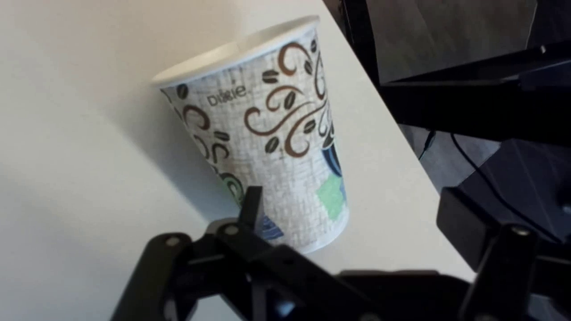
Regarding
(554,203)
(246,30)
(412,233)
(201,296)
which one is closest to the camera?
(201,296)

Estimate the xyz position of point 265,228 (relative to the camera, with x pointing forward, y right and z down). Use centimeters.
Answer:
(17.2, -1.2, 3.5)

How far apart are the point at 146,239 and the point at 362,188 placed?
0.522 feet

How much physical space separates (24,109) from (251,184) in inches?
5.59

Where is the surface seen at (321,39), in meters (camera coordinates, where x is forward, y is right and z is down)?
(0.222, 0.023, -0.083)

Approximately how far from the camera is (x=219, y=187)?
0.224m

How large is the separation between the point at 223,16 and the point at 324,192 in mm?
126

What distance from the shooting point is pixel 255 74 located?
119mm

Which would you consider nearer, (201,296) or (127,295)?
(127,295)

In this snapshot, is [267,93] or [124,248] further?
[124,248]

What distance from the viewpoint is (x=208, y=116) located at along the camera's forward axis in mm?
128

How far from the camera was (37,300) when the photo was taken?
208mm

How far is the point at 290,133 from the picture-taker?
137 mm

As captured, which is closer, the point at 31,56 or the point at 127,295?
the point at 127,295

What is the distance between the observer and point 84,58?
188mm

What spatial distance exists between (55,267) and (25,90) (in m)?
0.109

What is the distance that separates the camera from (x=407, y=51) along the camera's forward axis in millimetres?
1163

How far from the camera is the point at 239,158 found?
0.463 feet

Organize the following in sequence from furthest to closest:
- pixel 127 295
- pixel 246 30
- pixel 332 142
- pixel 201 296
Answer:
pixel 246 30, pixel 332 142, pixel 201 296, pixel 127 295

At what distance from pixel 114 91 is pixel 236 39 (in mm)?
80

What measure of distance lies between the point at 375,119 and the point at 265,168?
130mm

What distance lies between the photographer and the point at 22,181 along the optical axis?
7.57 inches

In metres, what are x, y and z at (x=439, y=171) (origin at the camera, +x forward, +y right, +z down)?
(1.279, 0.591, 0.038)
